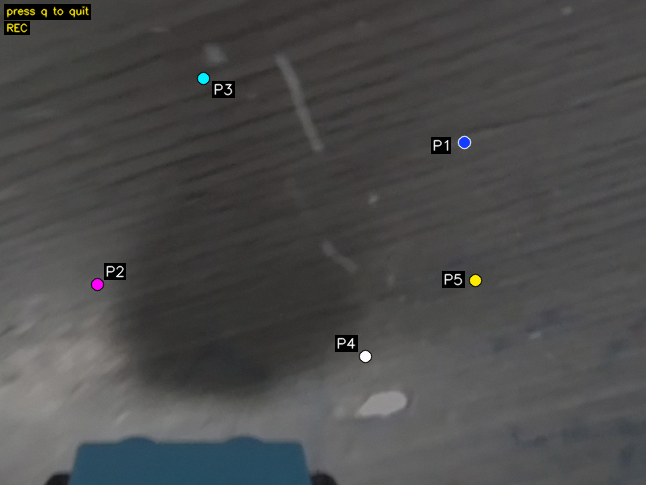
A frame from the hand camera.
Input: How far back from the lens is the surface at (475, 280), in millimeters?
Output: 119
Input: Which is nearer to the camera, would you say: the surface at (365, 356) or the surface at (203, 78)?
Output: surface at (203, 78)
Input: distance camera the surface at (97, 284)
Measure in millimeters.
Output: 109
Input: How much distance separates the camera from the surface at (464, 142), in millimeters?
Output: 108
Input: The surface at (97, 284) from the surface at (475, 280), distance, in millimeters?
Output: 67
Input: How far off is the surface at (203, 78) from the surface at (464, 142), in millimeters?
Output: 44
